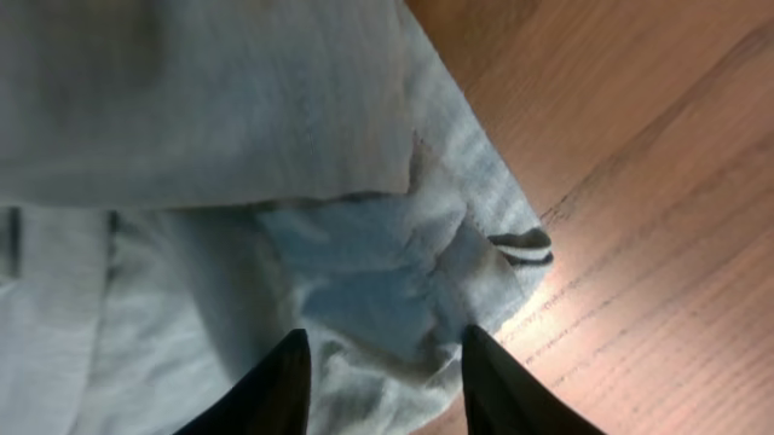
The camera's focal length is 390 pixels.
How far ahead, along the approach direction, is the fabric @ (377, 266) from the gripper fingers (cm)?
About 2.2 centimeters along the axis.
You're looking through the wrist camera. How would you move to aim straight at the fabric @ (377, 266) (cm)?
Adjust 0.2 centimeters to the left and 1.3 centimeters up.
